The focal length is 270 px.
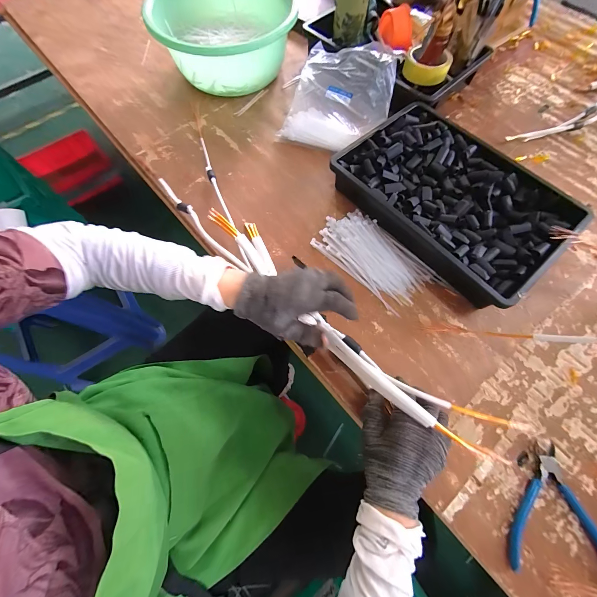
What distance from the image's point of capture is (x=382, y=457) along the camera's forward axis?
30.0 centimetres

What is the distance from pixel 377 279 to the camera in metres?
0.45

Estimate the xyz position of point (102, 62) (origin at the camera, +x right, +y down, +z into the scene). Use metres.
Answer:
(-0.479, -0.579, 0.650)

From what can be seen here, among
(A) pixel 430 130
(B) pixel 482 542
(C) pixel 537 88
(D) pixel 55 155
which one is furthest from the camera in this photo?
(D) pixel 55 155

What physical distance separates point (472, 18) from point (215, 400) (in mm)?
903

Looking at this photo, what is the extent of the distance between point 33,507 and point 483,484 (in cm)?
47.3

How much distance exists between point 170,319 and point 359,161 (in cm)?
102.2

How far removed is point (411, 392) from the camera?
12.08 inches

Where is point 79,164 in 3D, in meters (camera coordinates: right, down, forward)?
(-1.149, -0.702, 1.394)

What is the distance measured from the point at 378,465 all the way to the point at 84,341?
1344 mm

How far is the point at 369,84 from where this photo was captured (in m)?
0.54

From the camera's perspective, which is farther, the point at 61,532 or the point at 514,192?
the point at 514,192

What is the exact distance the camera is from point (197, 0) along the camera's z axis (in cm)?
61.8

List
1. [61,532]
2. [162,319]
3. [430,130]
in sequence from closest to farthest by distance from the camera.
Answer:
[61,532] < [430,130] < [162,319]

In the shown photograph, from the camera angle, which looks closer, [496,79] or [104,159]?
[496,79]

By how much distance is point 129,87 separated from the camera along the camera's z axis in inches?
24.66

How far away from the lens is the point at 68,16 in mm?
726

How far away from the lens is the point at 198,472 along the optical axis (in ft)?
1.29

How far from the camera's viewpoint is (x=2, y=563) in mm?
166

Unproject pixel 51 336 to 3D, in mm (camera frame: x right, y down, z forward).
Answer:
(-1024, 158, 1103)

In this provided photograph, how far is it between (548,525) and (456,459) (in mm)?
118

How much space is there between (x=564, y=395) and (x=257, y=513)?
49.3 cm

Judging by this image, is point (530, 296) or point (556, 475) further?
point (530, 296)
